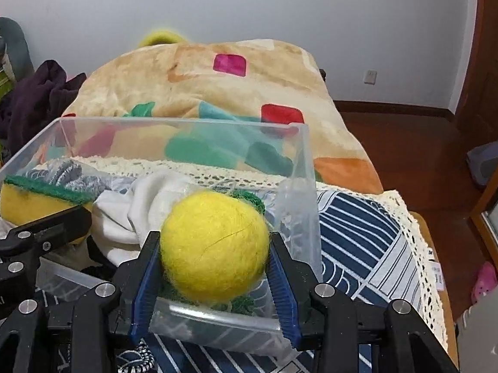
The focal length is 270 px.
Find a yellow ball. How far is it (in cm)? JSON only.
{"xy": [213, 238], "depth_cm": 9.7}
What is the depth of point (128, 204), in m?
0.164
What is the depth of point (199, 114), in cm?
46.1
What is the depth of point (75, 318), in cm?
5.9
